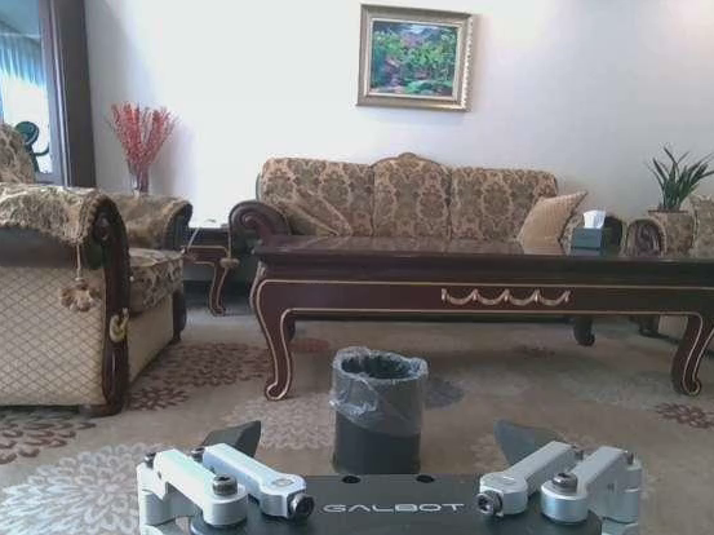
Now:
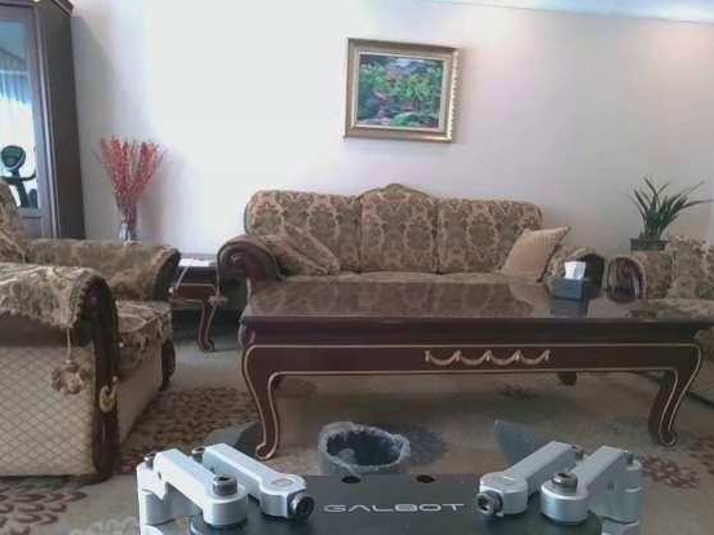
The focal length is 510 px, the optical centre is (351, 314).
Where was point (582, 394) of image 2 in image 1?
[601, 353]
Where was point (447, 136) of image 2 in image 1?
[461, 104]
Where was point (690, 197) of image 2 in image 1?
[710, 164]
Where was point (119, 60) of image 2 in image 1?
[131, 26]
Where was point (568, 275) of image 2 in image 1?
[588, 225]
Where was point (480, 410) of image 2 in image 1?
[497, 364]
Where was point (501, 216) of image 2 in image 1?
[516, 184]
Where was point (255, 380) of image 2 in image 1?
[267, 317]
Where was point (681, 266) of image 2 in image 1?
[703, 225]
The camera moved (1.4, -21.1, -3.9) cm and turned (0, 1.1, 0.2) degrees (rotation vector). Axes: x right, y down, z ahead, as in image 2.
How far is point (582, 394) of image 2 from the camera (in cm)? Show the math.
In image 1: (601, 353)
Lens distortion: small
With the camera's turn undone = (601, 353) rotated by (0, -1.1, -0.2) degrees = (589, 352)
Shift in y = 352 - 394 = -42 px
Pixels from centre = 352 - 314 = 38 px
Depth = (focal length * move down - pixels from centre * move ahead) / shift = (510 * (-21.1) - 38 * (-3.9)) / (-42) = (-10761 - (-148.2)) / (-42) = -10612.8 / (-42) = 252.7 cm
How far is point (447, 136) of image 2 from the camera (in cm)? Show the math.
In image 1: (461, 104)
Lens distortion: small
With the camera's turn undone = (461, 104) rotated by (0, -1.1, -0.2) degrees = (450, 104)
Shift in y = 104 - 136 = -32 px
Pixels from centre = 104 - 314 = -210 px
Depth = (focal length * move down - pixels from centre * move ahead) / shift = (510 * (-21.1) - (-210) * (-3.9)) / (-32) = (-10761 - 819) / (-32) = -11580 / (-32) = 361.9 cm
